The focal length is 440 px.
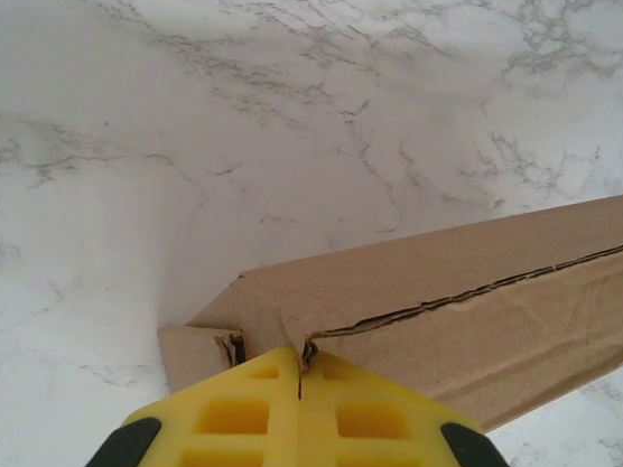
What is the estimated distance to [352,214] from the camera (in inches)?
12.68

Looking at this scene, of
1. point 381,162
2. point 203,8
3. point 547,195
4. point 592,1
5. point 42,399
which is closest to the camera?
point 42,399

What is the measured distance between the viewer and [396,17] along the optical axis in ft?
1.187

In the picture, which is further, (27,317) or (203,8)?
(203,8)

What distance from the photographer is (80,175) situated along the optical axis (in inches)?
9.83

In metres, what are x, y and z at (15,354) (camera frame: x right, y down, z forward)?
(-0.158, 0.065, 0.226)

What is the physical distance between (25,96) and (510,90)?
1.271ft

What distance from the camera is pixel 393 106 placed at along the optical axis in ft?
1.148

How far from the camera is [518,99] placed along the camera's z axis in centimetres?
41.1

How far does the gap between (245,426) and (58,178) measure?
22.7cm

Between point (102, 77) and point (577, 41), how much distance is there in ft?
1.504

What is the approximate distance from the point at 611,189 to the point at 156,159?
0.442 metres

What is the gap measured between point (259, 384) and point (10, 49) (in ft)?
0.875

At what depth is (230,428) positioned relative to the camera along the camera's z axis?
0.072m

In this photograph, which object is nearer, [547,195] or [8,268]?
[8,268]

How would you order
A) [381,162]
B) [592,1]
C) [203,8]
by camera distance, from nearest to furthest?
[203,8], [381,162], [592,1]

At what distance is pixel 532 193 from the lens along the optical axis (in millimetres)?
404

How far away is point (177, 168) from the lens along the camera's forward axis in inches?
10.77

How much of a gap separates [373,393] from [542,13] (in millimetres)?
493

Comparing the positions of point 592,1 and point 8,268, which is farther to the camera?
point 592,1

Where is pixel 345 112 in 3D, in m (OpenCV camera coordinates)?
(0.025, -0.091, 0.330)

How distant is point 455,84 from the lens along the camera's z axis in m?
0.381

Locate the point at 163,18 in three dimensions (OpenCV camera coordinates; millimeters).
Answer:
(-96, -140, 281)
